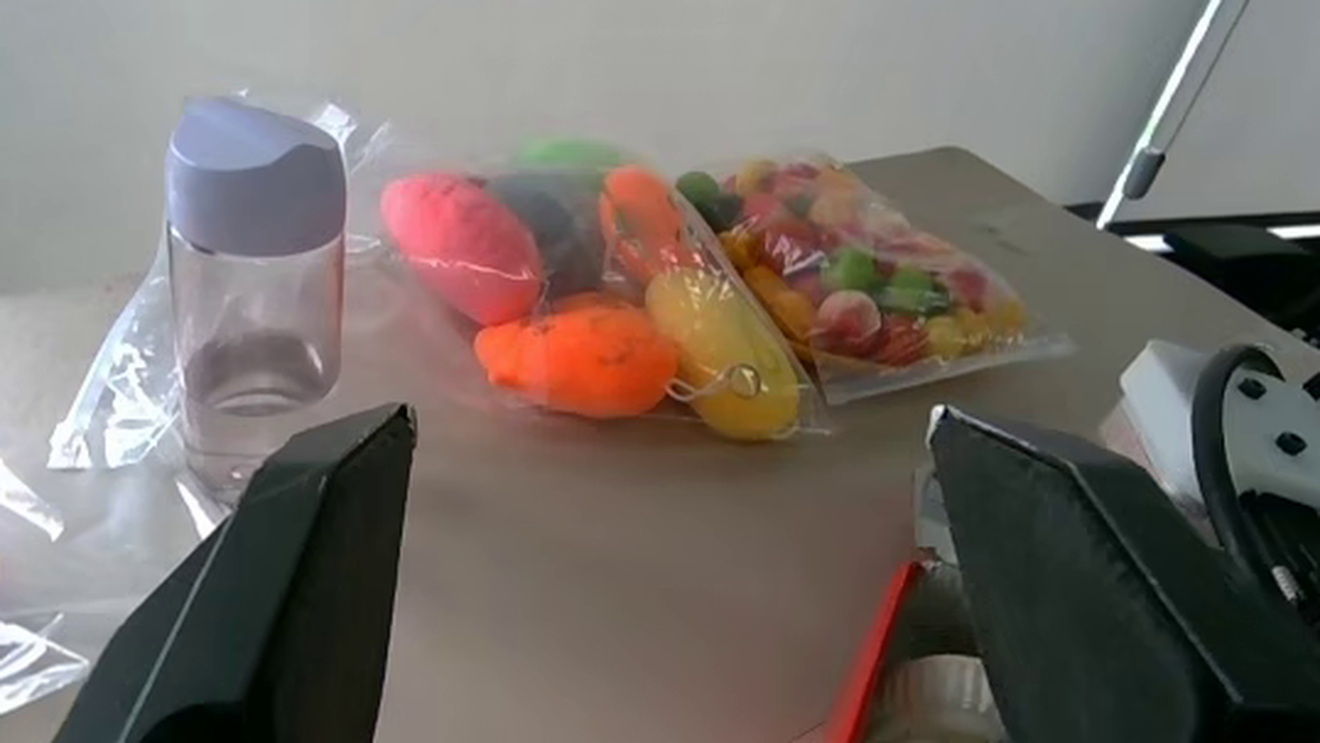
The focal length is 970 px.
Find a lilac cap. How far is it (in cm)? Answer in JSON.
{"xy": [256, 180], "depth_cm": 28.1}
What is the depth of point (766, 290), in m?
0.484
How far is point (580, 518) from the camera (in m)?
0.372
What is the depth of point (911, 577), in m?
0.286
